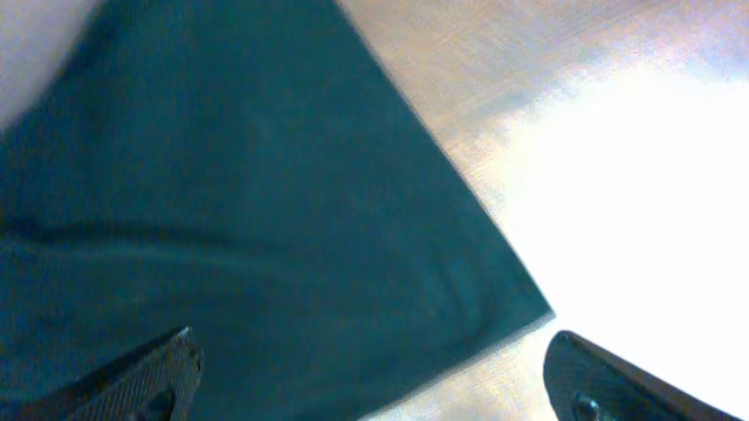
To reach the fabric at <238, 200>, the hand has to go left.
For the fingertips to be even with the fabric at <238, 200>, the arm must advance eight inches.
